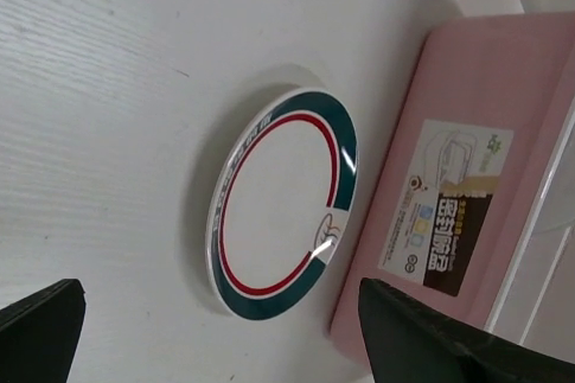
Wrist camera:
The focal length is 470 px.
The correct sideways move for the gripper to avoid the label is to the left.
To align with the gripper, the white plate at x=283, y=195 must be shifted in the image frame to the left.
